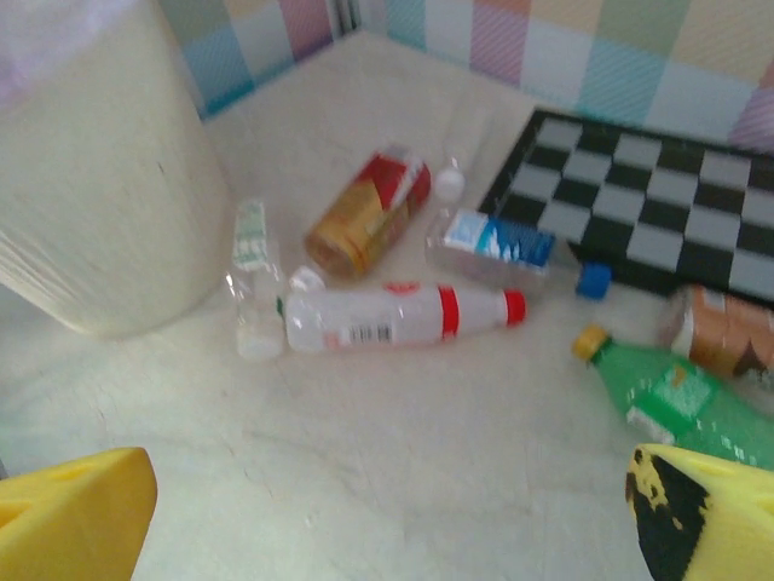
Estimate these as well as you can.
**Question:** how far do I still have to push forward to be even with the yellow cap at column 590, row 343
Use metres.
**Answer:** 0.243 metres

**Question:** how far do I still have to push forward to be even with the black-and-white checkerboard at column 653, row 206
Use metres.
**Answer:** 0.361 metres

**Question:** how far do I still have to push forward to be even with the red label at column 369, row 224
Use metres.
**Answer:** 0.359 metres

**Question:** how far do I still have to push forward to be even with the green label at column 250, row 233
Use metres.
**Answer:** 0.360 metres

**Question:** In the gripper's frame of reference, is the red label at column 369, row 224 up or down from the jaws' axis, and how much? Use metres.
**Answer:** down by 0.067 metres

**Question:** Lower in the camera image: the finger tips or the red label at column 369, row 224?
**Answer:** the finger tips

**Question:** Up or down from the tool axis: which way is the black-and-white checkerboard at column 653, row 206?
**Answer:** down

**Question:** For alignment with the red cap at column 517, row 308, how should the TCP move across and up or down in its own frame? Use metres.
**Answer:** right by 0.114 metres; down by 0.120 metres

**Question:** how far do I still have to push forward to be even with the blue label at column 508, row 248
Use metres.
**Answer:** 0.319 metres

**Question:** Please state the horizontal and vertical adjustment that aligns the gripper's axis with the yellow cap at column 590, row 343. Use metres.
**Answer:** right by 0.158 metres; down by 0.124 metres

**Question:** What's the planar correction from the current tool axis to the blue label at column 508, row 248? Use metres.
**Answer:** right by 0.107 metres; down by 0.076 metres

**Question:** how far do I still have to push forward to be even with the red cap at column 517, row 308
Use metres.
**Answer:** 0.293 metres

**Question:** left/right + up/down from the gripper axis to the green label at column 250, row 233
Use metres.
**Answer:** left by 0.127 metres; down by 0.076 metres

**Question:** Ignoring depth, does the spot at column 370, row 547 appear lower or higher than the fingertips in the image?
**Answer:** lower

